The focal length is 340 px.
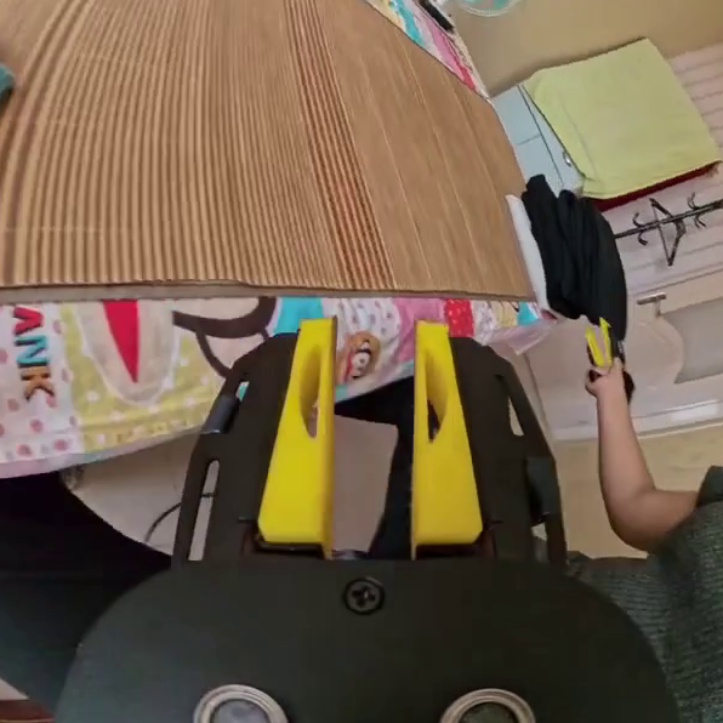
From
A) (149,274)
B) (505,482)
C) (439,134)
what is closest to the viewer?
(505,482)

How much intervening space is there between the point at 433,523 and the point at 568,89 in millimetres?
2473

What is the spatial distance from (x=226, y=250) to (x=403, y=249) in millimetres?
246

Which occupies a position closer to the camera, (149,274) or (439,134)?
(149,274)

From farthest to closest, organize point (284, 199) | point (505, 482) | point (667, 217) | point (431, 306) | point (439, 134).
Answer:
point (667, 217) → point (439, 134) → point (431, 306) → point (284, 199) → point (505, 482)

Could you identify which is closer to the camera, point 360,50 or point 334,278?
point 334,278

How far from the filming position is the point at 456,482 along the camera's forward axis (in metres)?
0.073

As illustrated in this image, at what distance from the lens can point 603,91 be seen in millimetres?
1313

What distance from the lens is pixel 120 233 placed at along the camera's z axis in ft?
0.654

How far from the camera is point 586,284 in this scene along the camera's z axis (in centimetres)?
72.3

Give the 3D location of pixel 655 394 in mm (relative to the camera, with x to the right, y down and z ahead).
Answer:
(1969, 274, 1784)

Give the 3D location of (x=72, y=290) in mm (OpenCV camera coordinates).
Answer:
(-186, -40, 171)

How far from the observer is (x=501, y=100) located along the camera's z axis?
1.673 meters

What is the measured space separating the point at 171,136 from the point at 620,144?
2265mm

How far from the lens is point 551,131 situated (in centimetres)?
154.0

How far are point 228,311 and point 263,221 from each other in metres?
0.098

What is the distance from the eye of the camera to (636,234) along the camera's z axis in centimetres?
163.6

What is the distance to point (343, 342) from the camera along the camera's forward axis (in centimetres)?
31.9

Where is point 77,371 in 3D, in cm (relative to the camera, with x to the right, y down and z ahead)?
(-17.5, 1.0, 17.0)

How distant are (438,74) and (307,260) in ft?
2.769

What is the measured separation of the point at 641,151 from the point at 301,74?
2110 mm

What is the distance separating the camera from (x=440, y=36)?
859 millimetres

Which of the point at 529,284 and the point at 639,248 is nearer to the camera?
the point at 529,284
